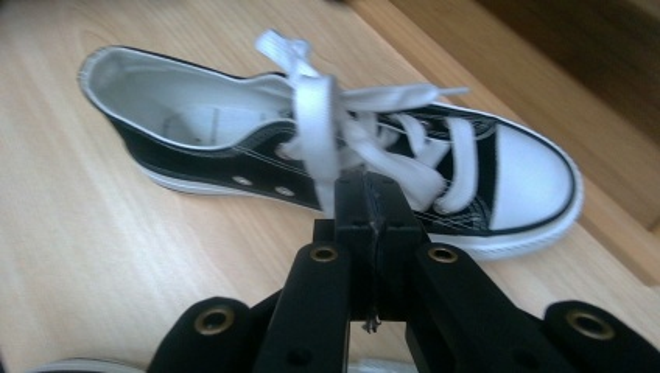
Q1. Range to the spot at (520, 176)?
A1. Depth: 6.5 inches.

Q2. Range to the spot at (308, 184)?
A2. Depth: 6.2 inches.

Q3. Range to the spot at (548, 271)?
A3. Depth: 7.7 inches.

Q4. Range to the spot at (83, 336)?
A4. Depth: 7.2 inches.

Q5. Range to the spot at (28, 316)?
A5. Depth: 7.4 inches.

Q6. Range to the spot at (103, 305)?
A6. Depth: 7.5 inches.

